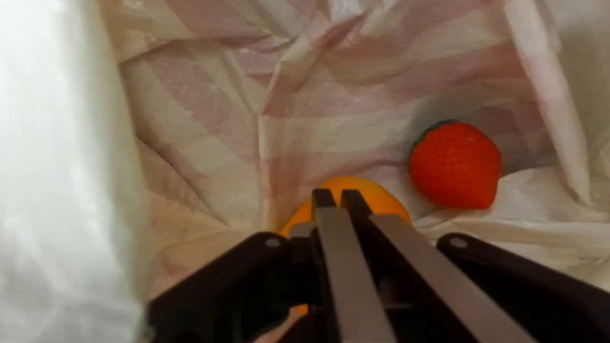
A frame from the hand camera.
Query: With the gripper opened to 2cm, will the red strawberry fit between the fingers? Answer yes or no.
Result: no
